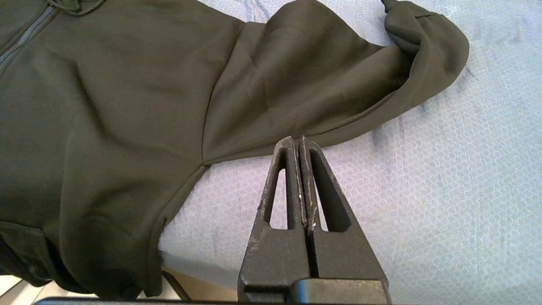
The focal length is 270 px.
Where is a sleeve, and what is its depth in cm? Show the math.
Pixel: (315, 84)
Edge pixels: (214, 88), (467, 48)
Apparent span = √((467 - 214)² + (88 - 48)²) = 256 px
Physical span ≈ 35.5 cm
Distance from the camera = focal length · physical span / apparent span = 270 · 35.5 / 256 = 37.4 cm
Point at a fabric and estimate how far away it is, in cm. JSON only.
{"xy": [155, 89], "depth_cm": 34.5}
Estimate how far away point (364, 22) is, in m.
0.422
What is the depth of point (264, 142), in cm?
33.0
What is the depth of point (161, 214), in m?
0.318
